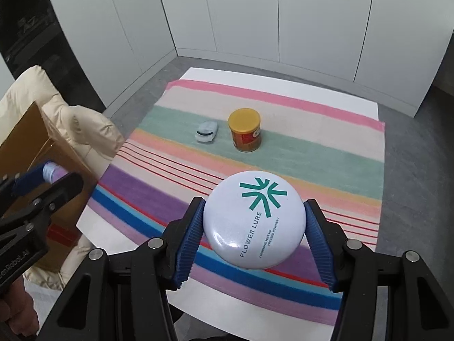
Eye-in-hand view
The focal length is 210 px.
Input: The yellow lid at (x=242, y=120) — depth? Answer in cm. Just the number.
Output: 36.7
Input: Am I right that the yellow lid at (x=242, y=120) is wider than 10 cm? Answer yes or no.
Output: No.
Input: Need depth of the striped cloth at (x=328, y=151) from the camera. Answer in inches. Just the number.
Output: 15.2
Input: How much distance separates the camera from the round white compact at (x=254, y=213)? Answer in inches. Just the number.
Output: 4.1
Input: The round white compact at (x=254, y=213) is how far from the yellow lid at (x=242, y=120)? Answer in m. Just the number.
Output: 0.275
